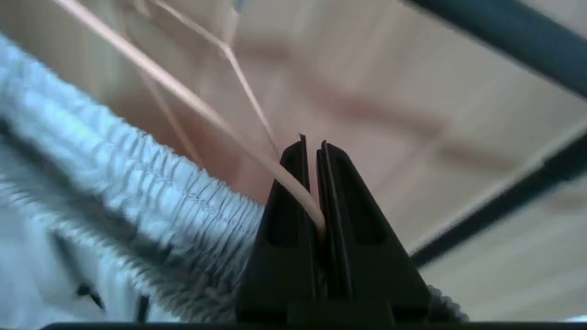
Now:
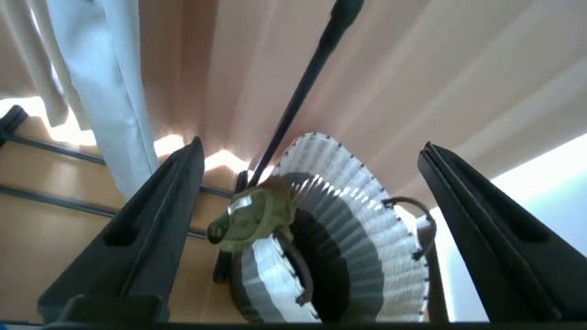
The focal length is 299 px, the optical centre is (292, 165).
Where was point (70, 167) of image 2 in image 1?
out of view
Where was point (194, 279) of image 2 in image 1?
out of view
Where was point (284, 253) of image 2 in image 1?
out of view
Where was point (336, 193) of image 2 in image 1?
out of view
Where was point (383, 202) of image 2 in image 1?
out of view
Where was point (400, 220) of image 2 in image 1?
out of view
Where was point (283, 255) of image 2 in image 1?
out of view
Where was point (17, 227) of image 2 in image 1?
out of view
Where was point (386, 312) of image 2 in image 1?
out of view
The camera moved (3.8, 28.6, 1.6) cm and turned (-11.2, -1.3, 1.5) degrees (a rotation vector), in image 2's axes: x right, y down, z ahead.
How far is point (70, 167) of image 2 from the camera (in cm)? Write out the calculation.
In image 1: out of view, so can't triangulate
Depth by eye ≈ 83.1 cm
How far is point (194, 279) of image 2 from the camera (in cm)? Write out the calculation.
In image 1: out of view, so can't triangulate
Depth by eye ≈ 83.8 cm
